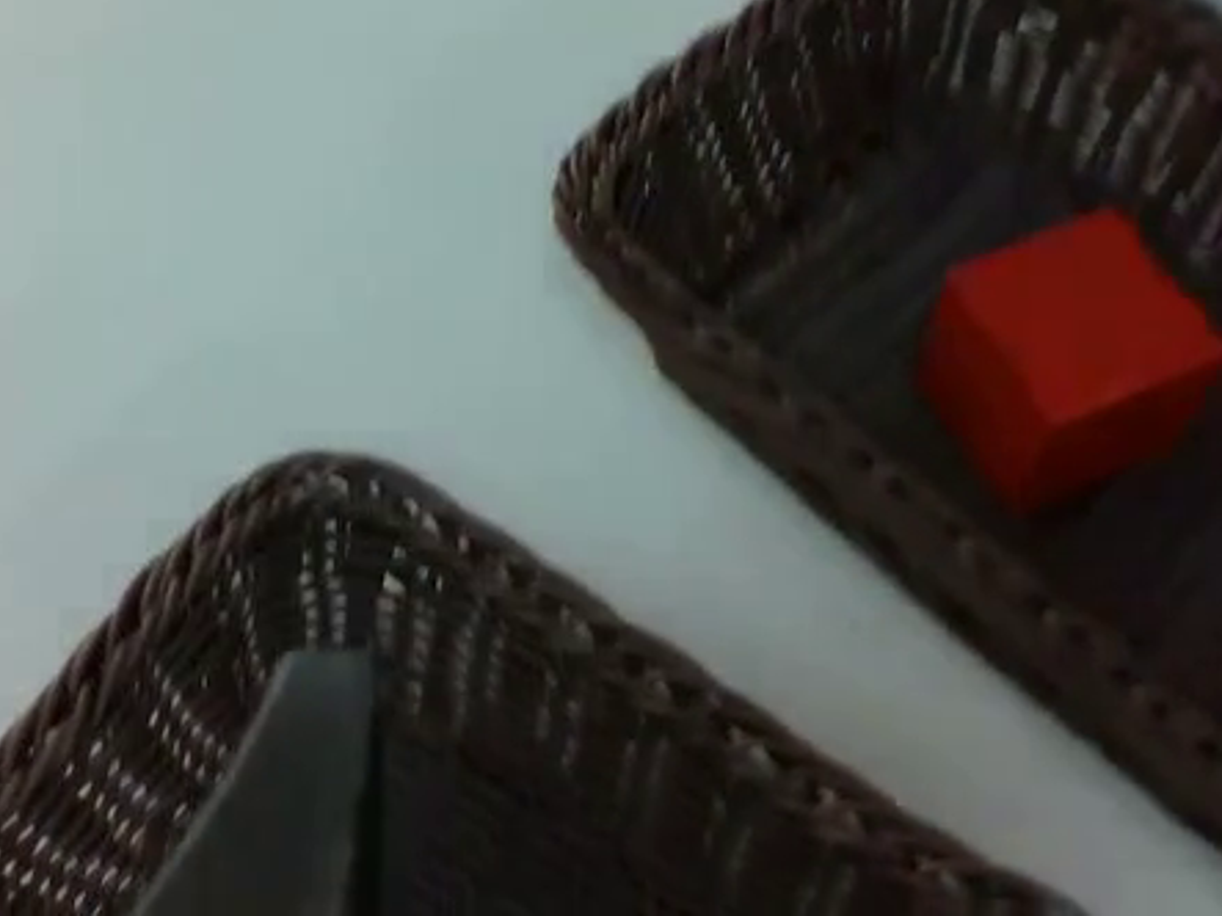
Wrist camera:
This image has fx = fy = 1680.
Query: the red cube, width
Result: 6.9 cm
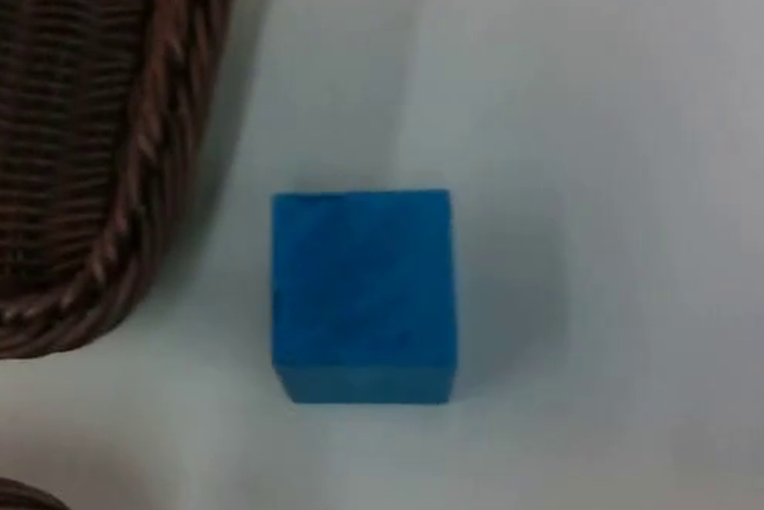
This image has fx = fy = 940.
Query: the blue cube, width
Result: 4.9 cm
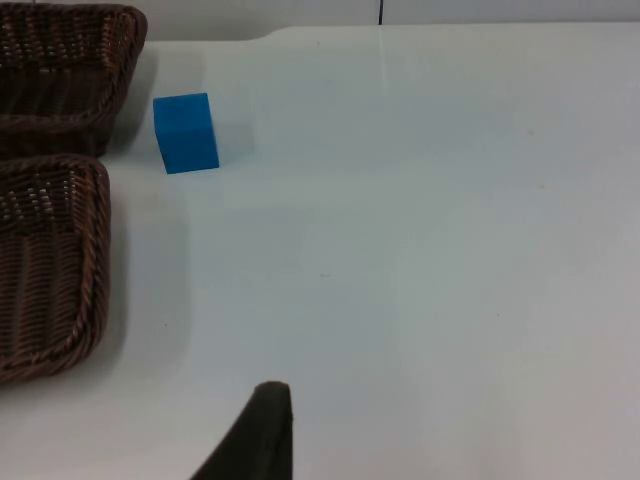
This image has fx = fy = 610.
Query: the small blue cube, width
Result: 4.8 cm
